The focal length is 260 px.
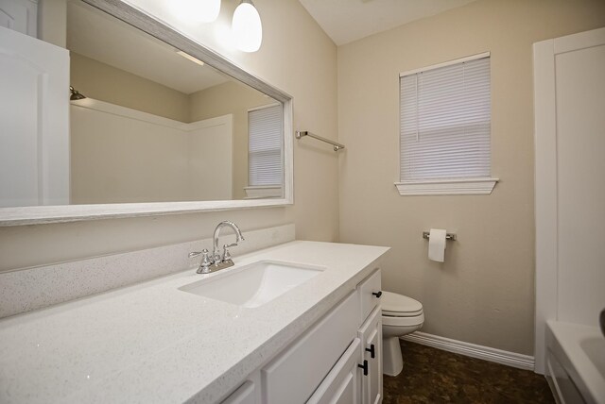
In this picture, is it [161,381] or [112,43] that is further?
[112,43]

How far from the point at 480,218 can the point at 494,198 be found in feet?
0.50

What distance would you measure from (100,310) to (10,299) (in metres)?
0.18

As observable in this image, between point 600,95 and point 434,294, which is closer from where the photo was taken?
point 600,95

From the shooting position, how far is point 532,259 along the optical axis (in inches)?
61.2

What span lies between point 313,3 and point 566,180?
1.89 meters

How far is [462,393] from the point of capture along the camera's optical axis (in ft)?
4.55

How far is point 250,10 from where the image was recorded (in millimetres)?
1117

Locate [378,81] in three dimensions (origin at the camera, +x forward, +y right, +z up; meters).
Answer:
(2.03, 0.61, 0.96)

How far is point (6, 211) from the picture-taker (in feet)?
1.89

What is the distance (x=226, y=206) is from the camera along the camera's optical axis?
3.65 ft

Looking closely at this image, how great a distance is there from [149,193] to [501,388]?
2.01 meters

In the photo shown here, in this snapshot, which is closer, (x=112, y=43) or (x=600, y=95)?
(x=112, y=43)

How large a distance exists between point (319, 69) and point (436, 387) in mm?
2201

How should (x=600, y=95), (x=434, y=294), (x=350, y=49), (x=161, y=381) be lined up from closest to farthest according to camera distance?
(x=161, y=381), (x=600, y=95), (x=434, y=294), (x=350, y=49)

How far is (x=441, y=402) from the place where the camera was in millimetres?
1328

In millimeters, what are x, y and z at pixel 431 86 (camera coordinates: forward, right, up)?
(1848, 934, 838)

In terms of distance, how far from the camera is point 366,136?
2088 millimetres

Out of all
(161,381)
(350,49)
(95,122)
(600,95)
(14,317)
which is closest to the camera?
(161,381)

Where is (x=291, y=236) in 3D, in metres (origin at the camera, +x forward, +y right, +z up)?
(1.56, -0.07, -0.21)

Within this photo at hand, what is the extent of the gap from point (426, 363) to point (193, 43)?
7.07ft

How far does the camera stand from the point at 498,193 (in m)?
1.64

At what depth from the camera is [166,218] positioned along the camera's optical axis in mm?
919
